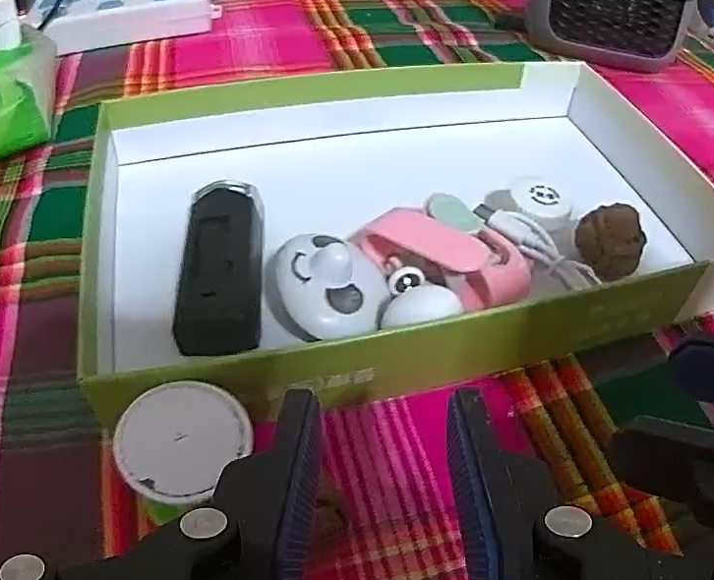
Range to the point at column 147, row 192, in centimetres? 25.1
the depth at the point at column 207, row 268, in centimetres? 19.4
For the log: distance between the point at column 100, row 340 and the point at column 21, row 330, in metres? 0.049
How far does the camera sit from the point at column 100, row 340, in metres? 0.176
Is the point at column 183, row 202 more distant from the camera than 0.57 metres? no
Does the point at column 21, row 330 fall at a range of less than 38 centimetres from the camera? yes
